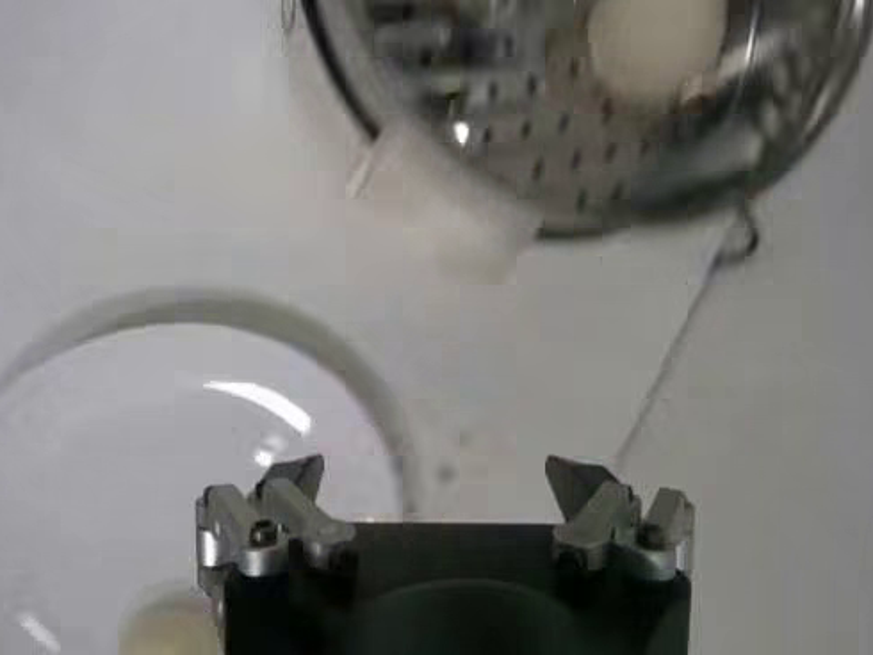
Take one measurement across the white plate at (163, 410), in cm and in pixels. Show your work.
Actual span ≈ 19.4 cm
Edges: (66, 351), (181, 586)
Span in pixels = √((181 − 66)² + (586 − 351)²) = 262 px
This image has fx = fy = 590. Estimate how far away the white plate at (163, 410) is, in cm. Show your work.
Depth = focal length × actual span / span in pixels = 590 × 19.4 / 262 = 43.7 cm
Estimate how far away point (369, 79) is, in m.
0.24
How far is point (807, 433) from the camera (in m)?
0.41
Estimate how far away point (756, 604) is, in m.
0.38
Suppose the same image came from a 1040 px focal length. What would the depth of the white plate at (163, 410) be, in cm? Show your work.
Depth = focal length × actual span / span in pixels = 1040 × 19.4 / 262 = 77.0 cm
